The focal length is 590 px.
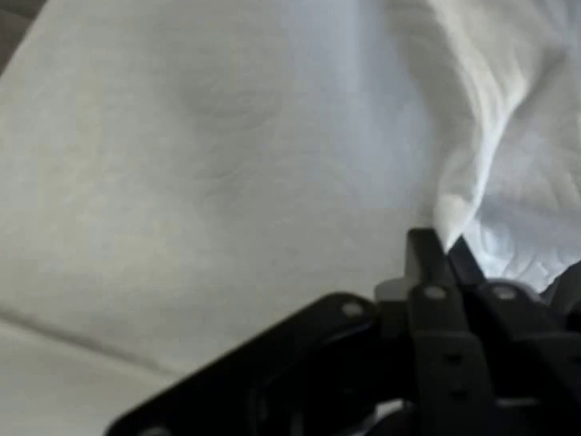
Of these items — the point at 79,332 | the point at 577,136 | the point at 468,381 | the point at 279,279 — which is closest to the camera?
the point at 468,381

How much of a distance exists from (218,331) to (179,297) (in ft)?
0.05

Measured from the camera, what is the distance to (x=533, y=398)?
9.7 cm

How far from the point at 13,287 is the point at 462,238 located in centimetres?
13.9

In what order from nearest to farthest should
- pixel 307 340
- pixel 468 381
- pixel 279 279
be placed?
pixel 468 381 < pixel 307 340 < pixel 279 279

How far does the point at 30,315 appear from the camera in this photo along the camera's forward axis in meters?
0.20

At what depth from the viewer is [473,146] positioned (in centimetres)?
14.6

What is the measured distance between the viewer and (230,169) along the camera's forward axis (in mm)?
163

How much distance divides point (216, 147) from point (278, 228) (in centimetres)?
2.8

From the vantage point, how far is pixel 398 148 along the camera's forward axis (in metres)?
0.15

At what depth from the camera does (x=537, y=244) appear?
0.16 meters

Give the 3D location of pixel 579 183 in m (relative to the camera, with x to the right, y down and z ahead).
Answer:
(0.075, -0.009, 0.149)

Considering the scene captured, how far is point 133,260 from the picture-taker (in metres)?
0.18

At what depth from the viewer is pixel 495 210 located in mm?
156

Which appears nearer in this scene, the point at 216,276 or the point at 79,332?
the point at 216,276

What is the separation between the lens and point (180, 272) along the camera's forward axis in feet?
0.57

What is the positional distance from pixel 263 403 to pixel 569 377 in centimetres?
4.9

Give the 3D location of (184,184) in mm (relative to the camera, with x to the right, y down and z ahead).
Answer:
(-29, -9, 167)

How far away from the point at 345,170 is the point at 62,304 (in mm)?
100

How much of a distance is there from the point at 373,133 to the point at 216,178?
45mm

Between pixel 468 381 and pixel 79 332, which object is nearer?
pixel 468 381

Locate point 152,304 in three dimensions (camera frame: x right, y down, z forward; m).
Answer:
(-0.042, 0.026, 0.181)

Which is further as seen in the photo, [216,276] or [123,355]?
[123,355]
